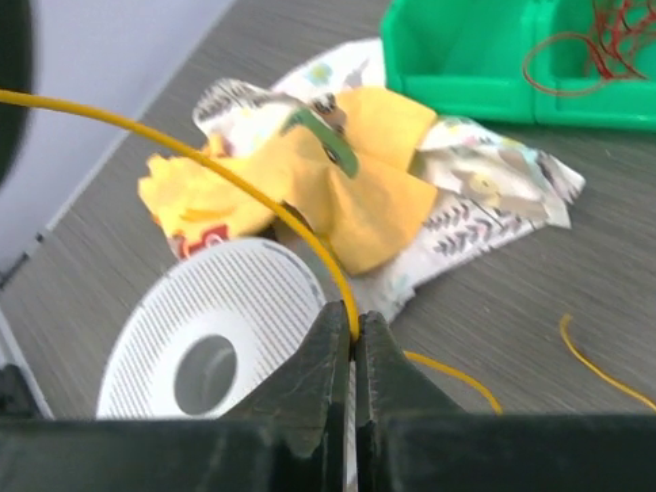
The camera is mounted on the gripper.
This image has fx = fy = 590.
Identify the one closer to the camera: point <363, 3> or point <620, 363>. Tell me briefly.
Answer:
In the depth comparison of point <363, 3> and point <620, 363>, the closer one is point <620, 363>.
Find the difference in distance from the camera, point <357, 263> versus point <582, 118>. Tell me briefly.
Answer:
Along the optical axis, point <357, 263> is offset behind point <582, 118> by 6.2 centimetres.
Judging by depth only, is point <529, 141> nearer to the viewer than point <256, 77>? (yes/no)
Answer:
Yes
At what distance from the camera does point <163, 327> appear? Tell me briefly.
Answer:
The camera is separated from point <163, 327> by 43.3 centimetres.
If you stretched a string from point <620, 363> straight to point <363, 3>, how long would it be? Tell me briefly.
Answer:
The estimated distance from point <363, 3> to point <620, 363> is 43.4 centimetres.
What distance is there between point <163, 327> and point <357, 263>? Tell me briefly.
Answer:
The actual distance between point <163, 327> and point <357, 263> is close to 14.8 centimetres.
